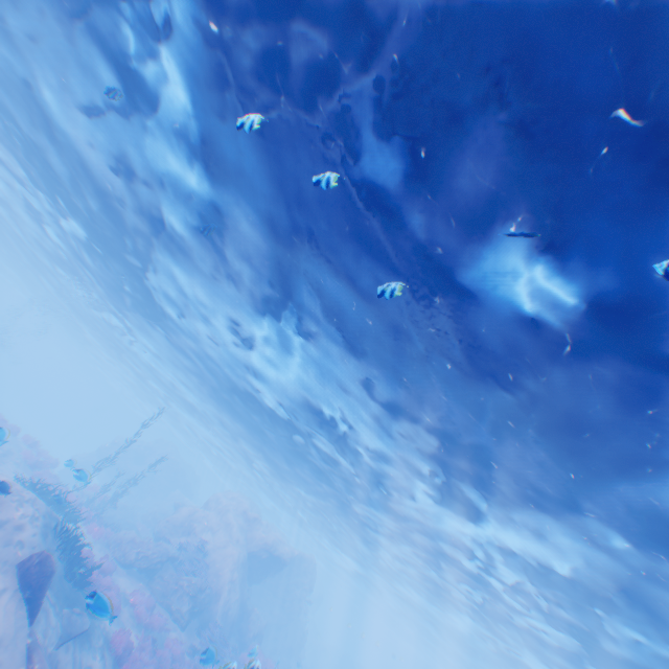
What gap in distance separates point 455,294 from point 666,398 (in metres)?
4.54

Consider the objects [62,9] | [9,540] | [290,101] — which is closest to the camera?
[290,101]

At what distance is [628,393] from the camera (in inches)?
277

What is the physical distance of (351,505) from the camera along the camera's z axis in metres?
24.5

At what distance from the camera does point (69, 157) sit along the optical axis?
14391mm

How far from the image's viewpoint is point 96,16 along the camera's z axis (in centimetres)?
857

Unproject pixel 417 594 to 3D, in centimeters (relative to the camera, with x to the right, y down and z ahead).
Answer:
(776, 2426, 3123)

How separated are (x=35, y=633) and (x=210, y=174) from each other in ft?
46.3

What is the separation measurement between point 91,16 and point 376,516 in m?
26.7

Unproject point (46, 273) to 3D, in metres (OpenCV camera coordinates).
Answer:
(-28.14, -5.98, 32.69)

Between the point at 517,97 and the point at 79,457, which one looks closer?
the point at 517,97

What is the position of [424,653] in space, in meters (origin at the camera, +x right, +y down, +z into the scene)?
(16.06, 56.71, 59.41)

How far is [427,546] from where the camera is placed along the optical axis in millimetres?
20781

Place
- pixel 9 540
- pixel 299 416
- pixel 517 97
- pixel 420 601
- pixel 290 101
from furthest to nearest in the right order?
pixel 420 601, pixel 299 416, pixel 9 540, pixel 290 101, pixel 517 97

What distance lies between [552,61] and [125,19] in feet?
31.6

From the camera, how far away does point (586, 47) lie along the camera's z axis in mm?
4336

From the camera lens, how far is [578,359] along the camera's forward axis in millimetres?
7164

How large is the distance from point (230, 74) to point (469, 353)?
8.74m

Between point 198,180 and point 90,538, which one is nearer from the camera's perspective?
point 198,180

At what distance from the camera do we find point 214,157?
31.0ft

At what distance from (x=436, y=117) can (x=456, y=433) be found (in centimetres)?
937

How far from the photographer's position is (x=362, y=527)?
26.9m

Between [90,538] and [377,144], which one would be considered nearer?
[377,144]
